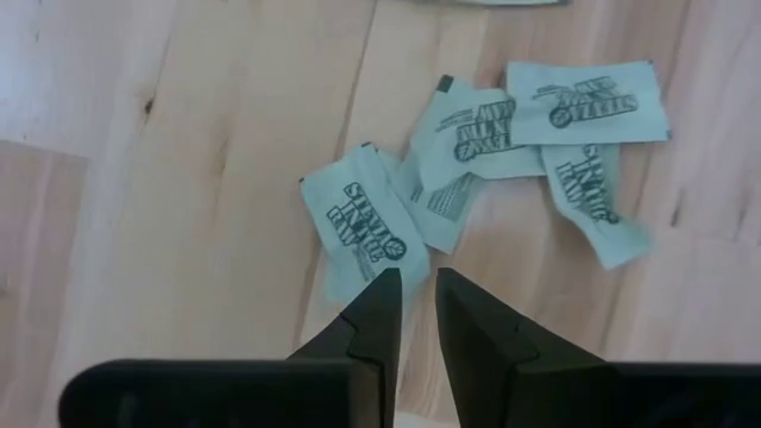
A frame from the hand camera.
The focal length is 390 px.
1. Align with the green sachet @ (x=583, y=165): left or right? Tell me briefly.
The green sachet @ (x=583, y=165) lies to the gripper's right.
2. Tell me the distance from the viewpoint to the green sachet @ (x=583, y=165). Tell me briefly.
In this image, the depth of the green sachet @ (x=583, y=165) is roughly 15.0 centimetres.
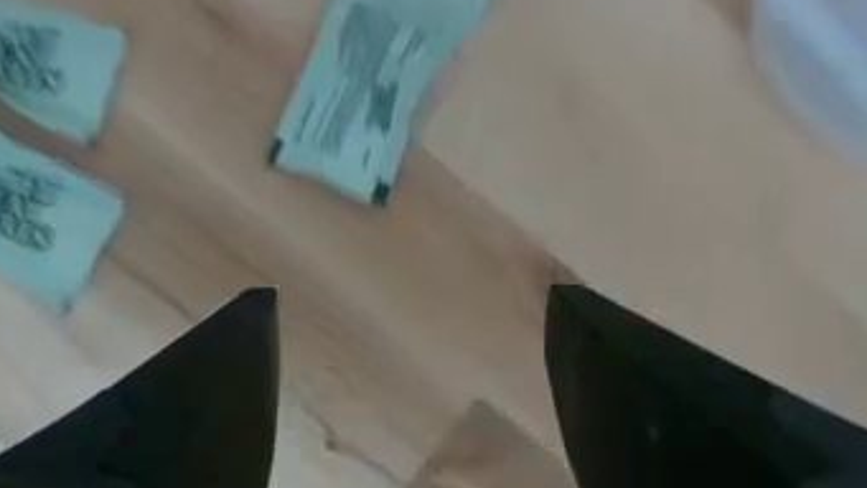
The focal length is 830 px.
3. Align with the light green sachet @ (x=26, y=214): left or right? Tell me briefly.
The light green sachet @ (x=26, y=214) lies to the gripper's left.
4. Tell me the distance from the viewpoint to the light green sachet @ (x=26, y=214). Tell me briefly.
In this image, the depth of the light green sachet @ (x=26, y=214) is roughly 21.5 centimetres.
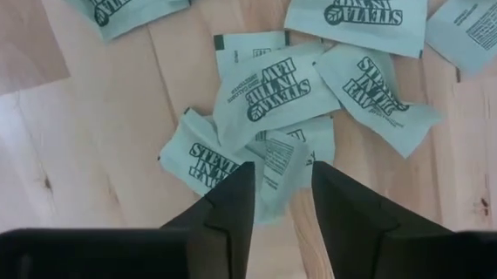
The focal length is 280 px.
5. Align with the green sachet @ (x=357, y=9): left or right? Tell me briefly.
The green sachet @ (x=357, y=9) lies to the gripper's right.
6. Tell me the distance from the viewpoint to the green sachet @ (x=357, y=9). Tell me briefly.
In this image, the depth of the green sachet @ (x=357, y=9) is roughly 12.3 centimetres.
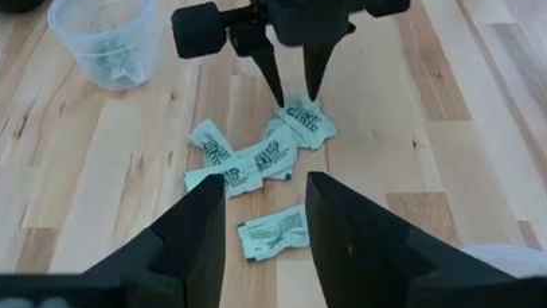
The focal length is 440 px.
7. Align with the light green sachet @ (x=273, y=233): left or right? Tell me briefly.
The light green sachet @ (x=273, y=233) lies to the gripper's right.
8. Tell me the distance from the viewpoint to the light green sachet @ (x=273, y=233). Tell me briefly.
In this image, the depth of the light green sachet @ (x=273, y=233) is roughly 33.1 centimetres.
